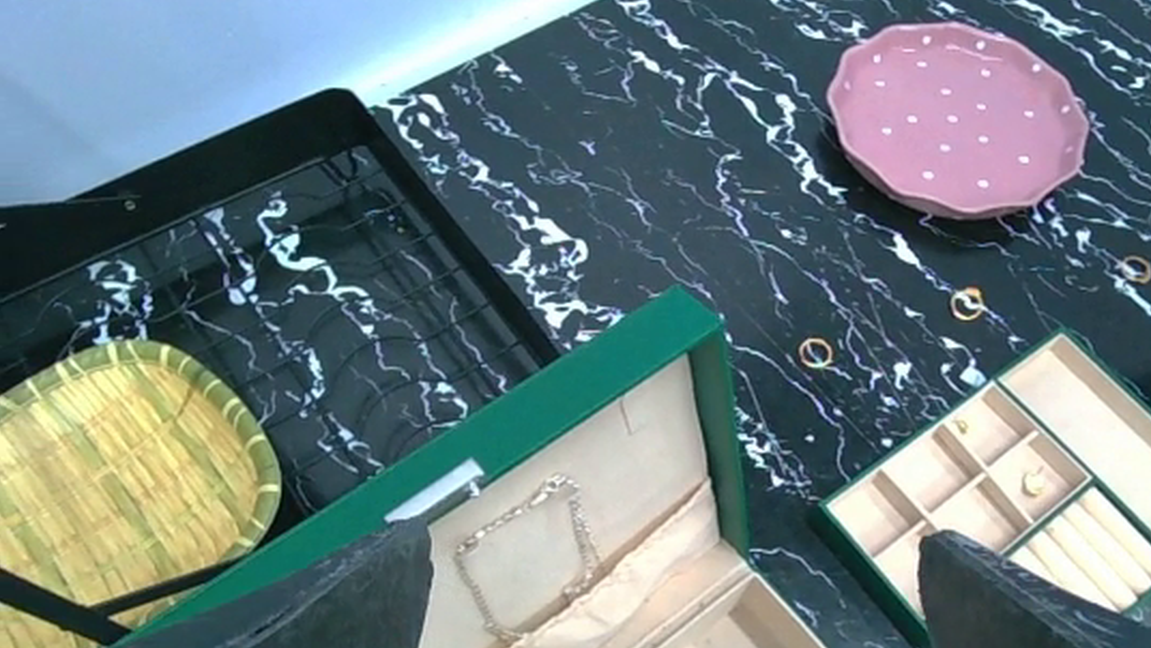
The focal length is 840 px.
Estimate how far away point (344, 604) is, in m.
0.109
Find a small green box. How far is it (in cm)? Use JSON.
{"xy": [1055, 468], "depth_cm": 51.4}
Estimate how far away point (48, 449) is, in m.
0.454
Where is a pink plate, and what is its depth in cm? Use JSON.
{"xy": [954, 119], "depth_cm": 64.4}
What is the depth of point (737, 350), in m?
0.554
